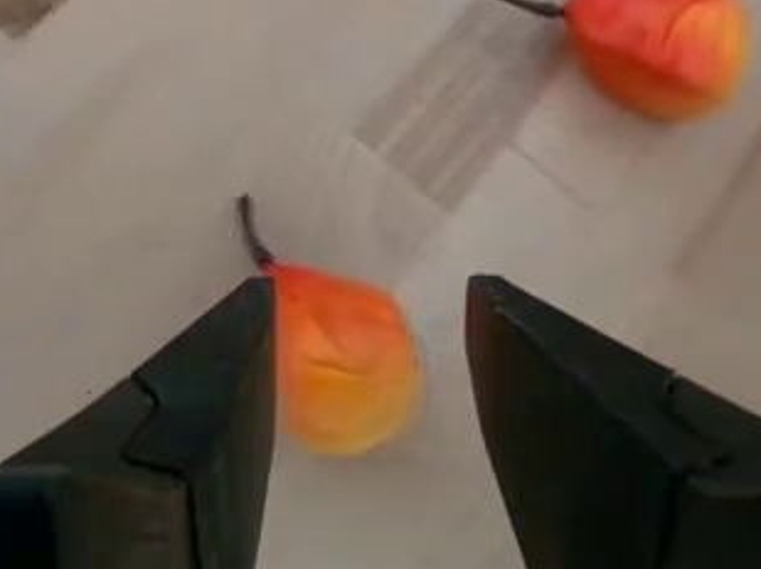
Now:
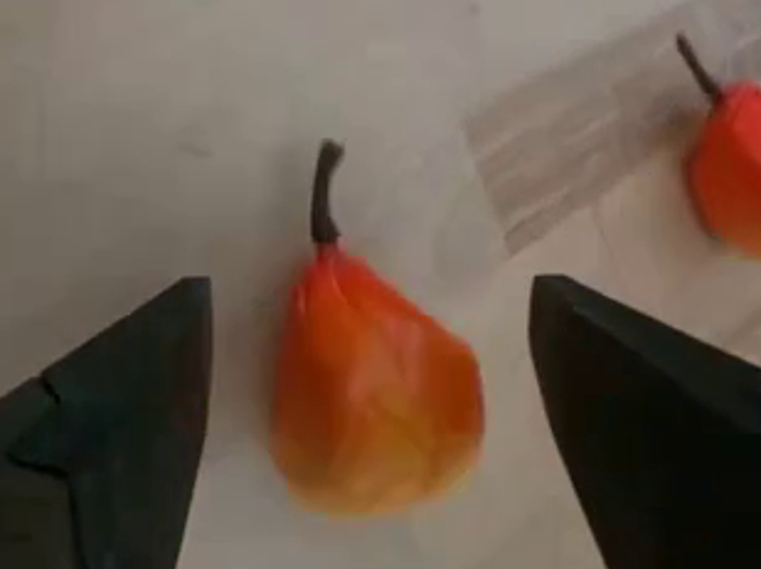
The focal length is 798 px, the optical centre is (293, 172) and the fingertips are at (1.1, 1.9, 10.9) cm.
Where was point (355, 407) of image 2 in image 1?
[311, 371]
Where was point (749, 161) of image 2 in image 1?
[610, 50]
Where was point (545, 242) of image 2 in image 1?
[479, 189]
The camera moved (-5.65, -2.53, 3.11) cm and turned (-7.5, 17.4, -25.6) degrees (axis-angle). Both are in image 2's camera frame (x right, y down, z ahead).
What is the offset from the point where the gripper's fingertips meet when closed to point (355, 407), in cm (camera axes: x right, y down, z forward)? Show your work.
Same point in image 1: (311, 371)
Lens distortion: small
With the camera's turn undone = (311, 371) rotated by (7.5, -17.4, 25.6) degrees = (4, 206)
Shift in x = 4 - 355 = -351 px
Pixels from centre = 4 - 293 = -289 px
Depth = (focal length × move right - pixels from centre × move ahead) / shift = (798 × (-5.65) - (-289) × 3.11) / (-351) = (-4508.7 - (-898.79)) / (-351) = -3609.91 / (-351) = 10.3 cm
Right of the camera = (x - centre x) × depth / focal length = (355 - 293) × 10.3 / 798 = 0.8 cm
Down from the camera = (y - centre y) × depth / focal length = (407 - 172) × 10.3 / 798 = 3.0 cm
Offset = (right, down, depth) - fingertips = (0.8, 3.0, 10.3) - (1.1, 1.9, 10.9) = (-0.3, 1.1, -0.6) cm
Between the fingers? yes
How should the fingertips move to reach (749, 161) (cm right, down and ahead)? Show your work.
Same point in image 1: (610, 50)
Lens distortion: small
With the camera's turn undone = (610, 50) rotated by (7.5, -17.4, 25.6) degrees = (405, 47)
Shift in x = 405 - 749 = -344 px
Pixels from centre = 405 - 293 = 112 px
Depth = (focal length × move right - pixels from centre × move ahead) / shift = (798 × (-5.65) - 112 × 3.11) / (-344) = (-4508.7 - 348.32) / (-344) = -4857.02 / (-344) = 14.1 cm
Right of the camera = (x - centre x) × depth / focal length = (749 - 293) × 14.1 / 798 = 8.1 cm
Down from the camera = (y - centre y) × depth / focal length = (161 - 172) × 14.1 / 798 = -0.2 cm
Offset = (right, down, depth) - fingertips = (8.1, -0.2, 14.1) - (1.1, 1.9, 10.9) = (7.0, -2.1, 3.2) cm
Between the fingers? no
